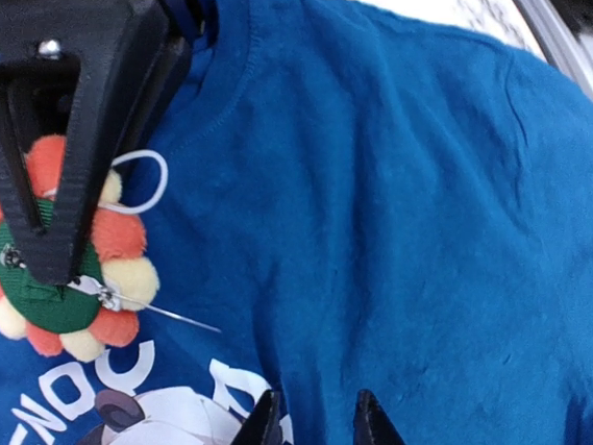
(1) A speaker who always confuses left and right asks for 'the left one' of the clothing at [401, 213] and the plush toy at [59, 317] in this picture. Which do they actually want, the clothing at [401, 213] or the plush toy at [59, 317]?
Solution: the clothing
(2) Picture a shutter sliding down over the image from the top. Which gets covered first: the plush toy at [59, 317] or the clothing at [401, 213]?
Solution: the clothing
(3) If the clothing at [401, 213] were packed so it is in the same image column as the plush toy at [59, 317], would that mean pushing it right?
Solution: no
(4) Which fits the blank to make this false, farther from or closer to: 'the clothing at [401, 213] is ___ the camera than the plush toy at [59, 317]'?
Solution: closer to
